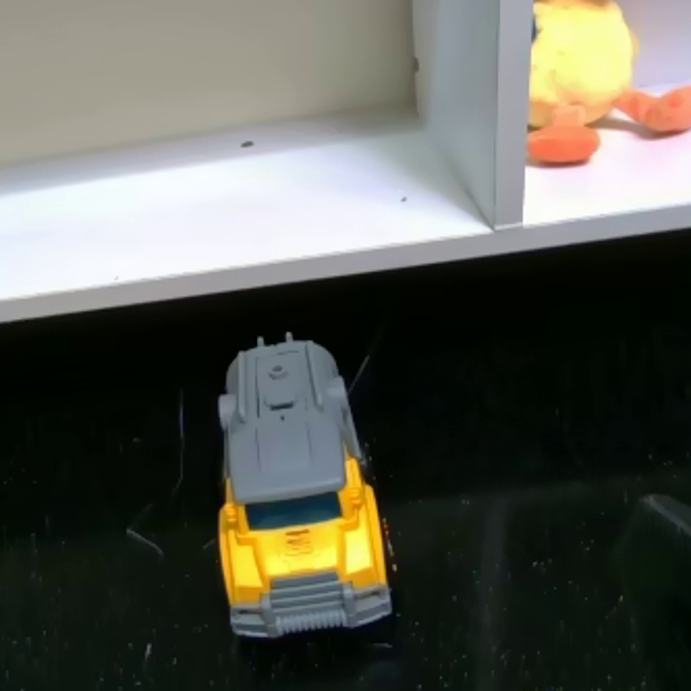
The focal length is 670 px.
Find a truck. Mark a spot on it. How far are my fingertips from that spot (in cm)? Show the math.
Where the fingertips would meet: at (263, 578), depth: about 9.7 cm
Truck: at (299, 515), depth: about 23.0 cm
Ahead = object depth - fingertip depth = 23.0 - 9.7 = 13.3 cm
Right of the fingertips: about 1.3 cm
Down from the fingertips: about 2.8 cm
Distance = sqrt(ahead^2 + right^2 + down^2) = sqrt(13.3^2 + 1.3^2 + 2.8^2) = 13.7 cm
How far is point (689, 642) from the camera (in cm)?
8.0
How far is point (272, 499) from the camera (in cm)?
22.6
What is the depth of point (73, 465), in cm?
34.3
